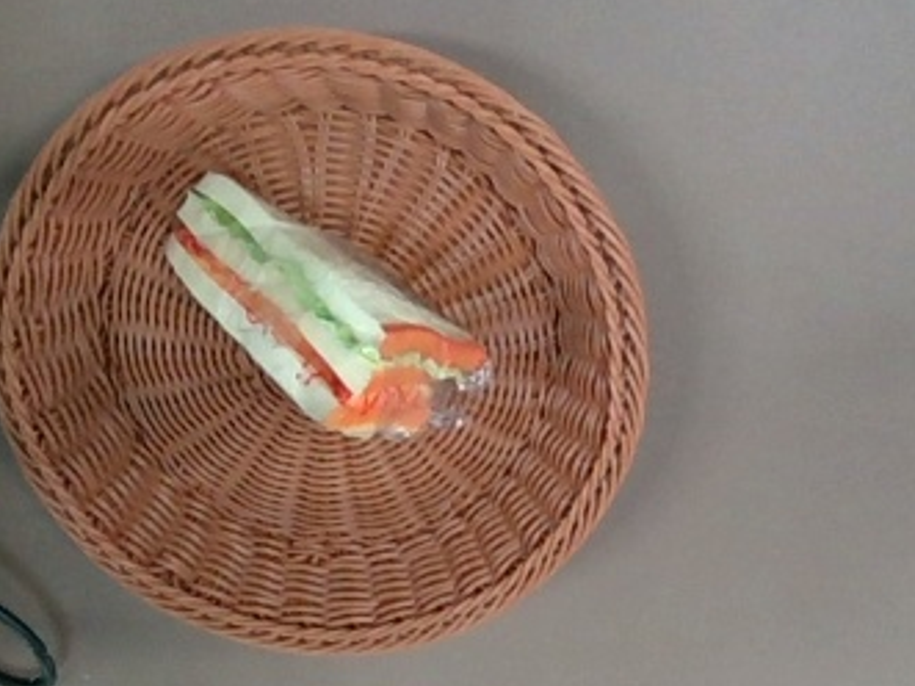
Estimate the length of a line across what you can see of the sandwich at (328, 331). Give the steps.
Physical span ~ 15.4 cm
Endpoints: (178, 221), (450, 420)
Apparent span = sqrt((450 - 178)**2 + (420 - 221)**2) = 337 px
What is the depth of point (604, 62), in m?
0.472
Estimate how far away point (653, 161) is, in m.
0.488
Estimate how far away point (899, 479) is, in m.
0.542
